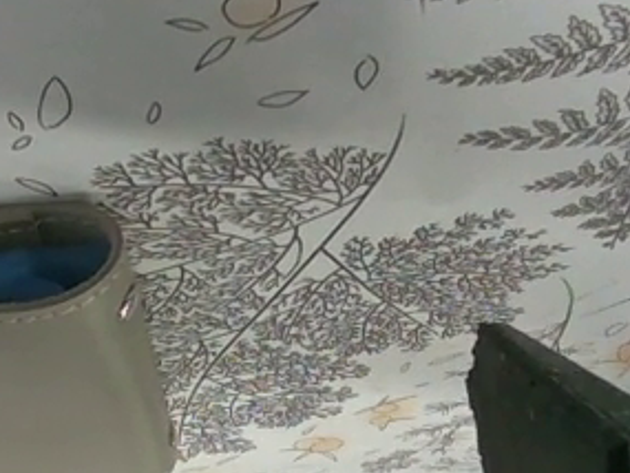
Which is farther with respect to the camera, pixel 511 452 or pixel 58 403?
pixel 58 403

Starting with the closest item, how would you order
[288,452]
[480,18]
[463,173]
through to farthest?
1. [480,18]
2. [463,173]
3. [288,452]

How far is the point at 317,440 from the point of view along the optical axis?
0.273 m

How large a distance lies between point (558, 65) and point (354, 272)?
6.3 cm

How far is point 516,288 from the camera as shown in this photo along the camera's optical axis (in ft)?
0.657

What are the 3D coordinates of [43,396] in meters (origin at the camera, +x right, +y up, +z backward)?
(-0.051, -0.030, -0.175)

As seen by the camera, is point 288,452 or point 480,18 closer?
point 480,18

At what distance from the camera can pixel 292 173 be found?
15.3 centimetres

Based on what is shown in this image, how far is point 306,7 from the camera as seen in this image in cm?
12.1

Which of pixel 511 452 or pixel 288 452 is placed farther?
pixel 288 452

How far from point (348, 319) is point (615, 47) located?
8.8 centimetres

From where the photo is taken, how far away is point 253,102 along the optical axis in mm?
136

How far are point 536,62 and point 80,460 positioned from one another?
127mm

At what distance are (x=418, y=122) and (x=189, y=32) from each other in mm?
41

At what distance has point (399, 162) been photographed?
0.154 metres

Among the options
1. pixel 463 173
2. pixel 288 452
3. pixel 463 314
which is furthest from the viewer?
pixel 288 452

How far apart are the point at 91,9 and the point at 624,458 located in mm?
79

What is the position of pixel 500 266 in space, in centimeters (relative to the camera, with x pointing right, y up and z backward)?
(3.6, -0.6, -19.1)

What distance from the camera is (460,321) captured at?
0.695ft

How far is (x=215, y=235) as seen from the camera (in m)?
0.167

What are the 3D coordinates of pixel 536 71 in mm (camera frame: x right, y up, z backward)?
(31, 23, -139)

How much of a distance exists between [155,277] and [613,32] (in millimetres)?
90

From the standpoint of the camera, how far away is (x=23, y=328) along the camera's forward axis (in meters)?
0.153
